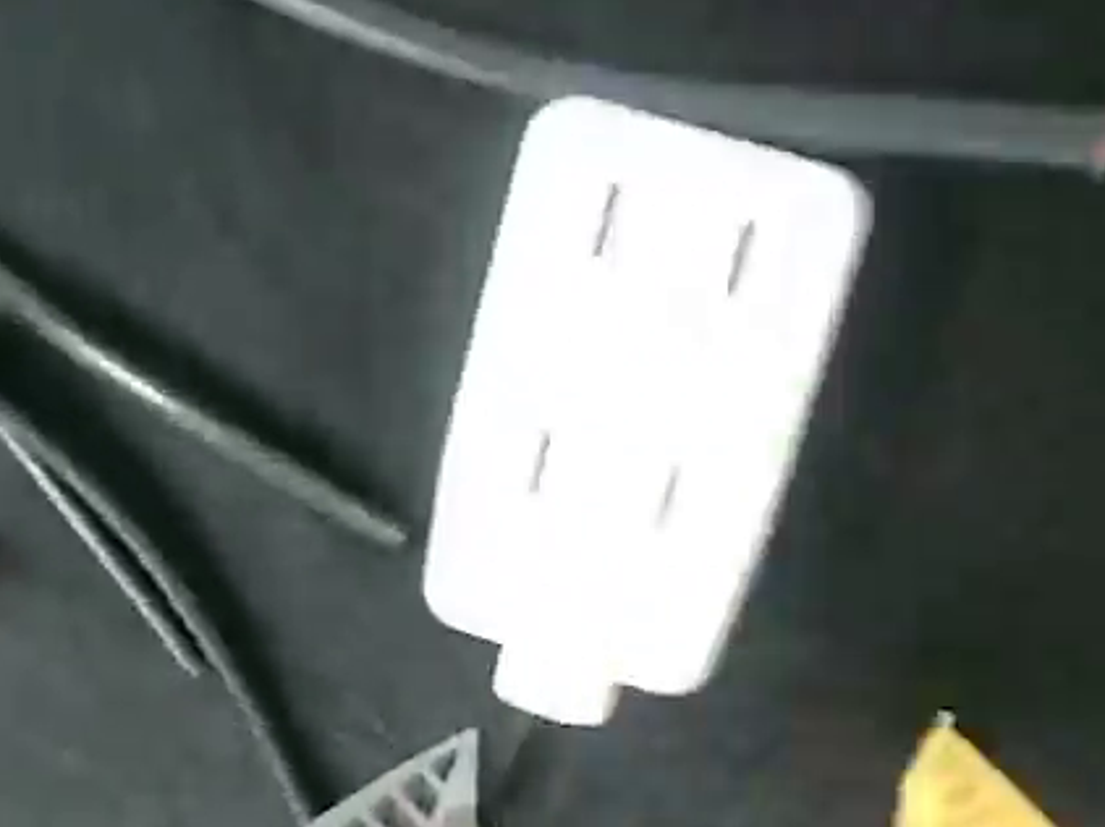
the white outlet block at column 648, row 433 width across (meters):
0.035
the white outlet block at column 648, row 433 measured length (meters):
0.061
